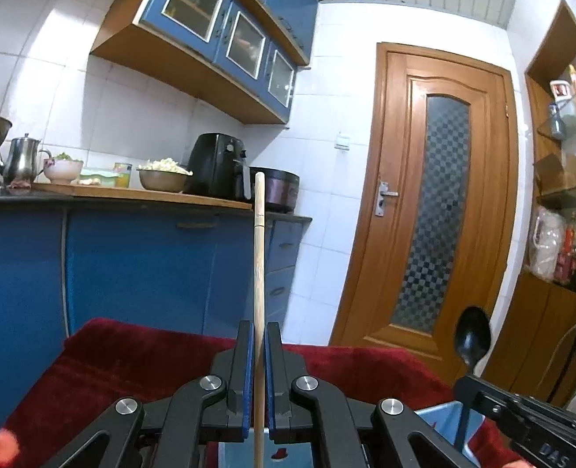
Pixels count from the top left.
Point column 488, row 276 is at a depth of 1.127 metres.
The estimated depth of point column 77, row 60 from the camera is 0.603 metres.
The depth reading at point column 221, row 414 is 0.064 metres.
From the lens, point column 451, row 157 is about 1.213 metres away.
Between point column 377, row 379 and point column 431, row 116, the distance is 1.401 metres.
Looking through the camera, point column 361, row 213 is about 1.394 metres away.
